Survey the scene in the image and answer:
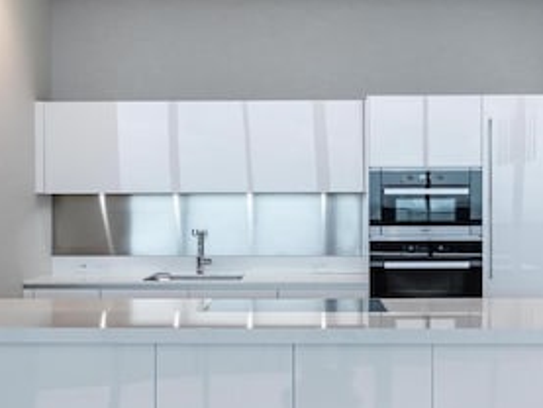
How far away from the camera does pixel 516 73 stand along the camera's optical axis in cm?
627

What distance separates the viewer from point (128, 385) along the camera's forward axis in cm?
361

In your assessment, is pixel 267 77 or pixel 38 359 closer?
pixel 38 359

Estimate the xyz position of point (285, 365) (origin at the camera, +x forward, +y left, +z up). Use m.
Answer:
(3.57, -0.05, -0.59)

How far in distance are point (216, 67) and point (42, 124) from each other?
1.17 m

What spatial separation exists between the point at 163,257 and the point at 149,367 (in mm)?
2821

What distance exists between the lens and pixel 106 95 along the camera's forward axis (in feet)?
21.1

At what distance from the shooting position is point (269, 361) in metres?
3.57

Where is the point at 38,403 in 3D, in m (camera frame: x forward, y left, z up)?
(3.63, 0.86, -0.74)

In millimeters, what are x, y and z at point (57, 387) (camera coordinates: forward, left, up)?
(3625, 789, -679)

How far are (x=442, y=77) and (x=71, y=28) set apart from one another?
243 centimetres

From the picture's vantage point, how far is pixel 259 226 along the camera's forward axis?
20.9 feet

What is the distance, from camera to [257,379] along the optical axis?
3.57m

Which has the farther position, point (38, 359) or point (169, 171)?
point (169, 171)

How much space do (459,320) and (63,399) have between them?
4.94ft

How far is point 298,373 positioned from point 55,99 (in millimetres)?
3499

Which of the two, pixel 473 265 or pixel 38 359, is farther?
pixel 473 265

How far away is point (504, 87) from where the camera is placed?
6.27 m

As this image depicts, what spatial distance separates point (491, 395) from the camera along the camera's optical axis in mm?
3521

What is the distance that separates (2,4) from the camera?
5442 mm

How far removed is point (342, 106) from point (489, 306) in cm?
216
